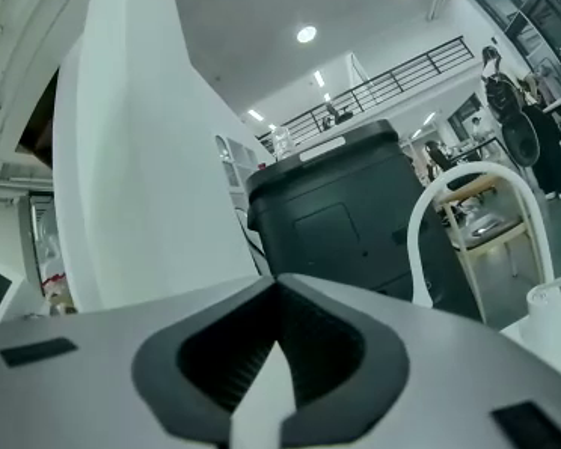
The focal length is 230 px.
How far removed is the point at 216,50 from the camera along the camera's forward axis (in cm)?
425.0

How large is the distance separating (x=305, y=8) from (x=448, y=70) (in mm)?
3807

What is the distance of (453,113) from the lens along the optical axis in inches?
180.09

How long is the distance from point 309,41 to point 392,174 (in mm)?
5759

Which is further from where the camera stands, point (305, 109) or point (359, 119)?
point (305, 109)

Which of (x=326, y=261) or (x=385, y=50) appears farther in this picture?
(x=385, y=50)

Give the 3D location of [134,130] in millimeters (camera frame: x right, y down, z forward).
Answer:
(-241, -143, 311)

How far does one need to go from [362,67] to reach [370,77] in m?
0.350

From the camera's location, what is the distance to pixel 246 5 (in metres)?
3.235

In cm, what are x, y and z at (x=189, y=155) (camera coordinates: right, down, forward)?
(-18.9, -13.5, 43.2)

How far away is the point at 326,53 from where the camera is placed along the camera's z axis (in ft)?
15.728

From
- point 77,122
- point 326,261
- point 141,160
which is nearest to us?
point 141,160

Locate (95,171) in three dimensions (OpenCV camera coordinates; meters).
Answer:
(-0.343, -0.081, 0.346)

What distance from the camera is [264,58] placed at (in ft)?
15.547

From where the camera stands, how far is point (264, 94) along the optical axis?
552.4 centimetres

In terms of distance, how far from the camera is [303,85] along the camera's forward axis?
526.9cm

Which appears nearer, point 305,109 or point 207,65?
point 207,65

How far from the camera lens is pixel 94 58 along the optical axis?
0.348 m

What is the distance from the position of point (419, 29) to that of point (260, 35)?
4297mm

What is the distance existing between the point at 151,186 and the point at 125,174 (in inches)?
1.93

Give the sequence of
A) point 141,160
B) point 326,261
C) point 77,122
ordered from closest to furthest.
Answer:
point 141,160 → point 77,122 → point 326,261

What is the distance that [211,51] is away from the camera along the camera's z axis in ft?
14.012

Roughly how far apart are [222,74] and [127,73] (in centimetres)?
601.8
